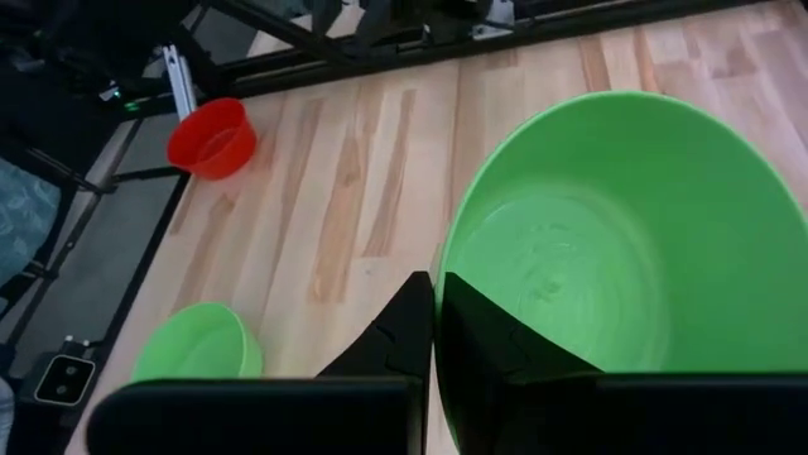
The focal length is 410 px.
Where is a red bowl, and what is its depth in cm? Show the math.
Location: (197, 134)
Edge pixels: (171, 162), (249, 123)
Size in the image = √((249 − 171)² + (162 − 123)²) = 87 px
Real size ≈ 11.5 cm
Depth = focal length × real size ÷ size in the image = 410 × 11.5 ÷ 87 = 54.2 cm
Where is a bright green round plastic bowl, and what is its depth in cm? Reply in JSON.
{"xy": [203, 346], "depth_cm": 41.1}
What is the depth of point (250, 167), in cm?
54.3
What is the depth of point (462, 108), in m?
0.479
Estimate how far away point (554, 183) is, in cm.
14.4
